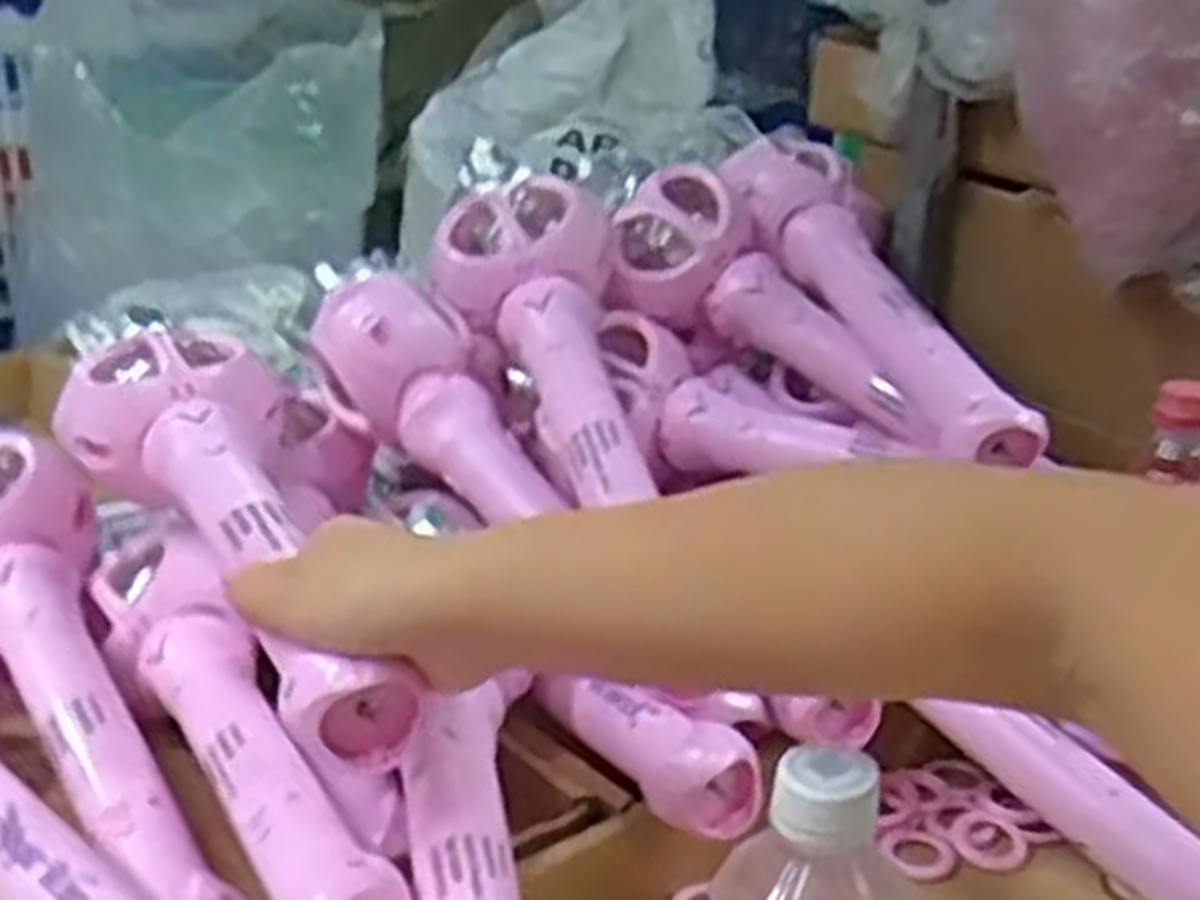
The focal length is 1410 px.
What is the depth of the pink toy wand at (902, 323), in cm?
79.2
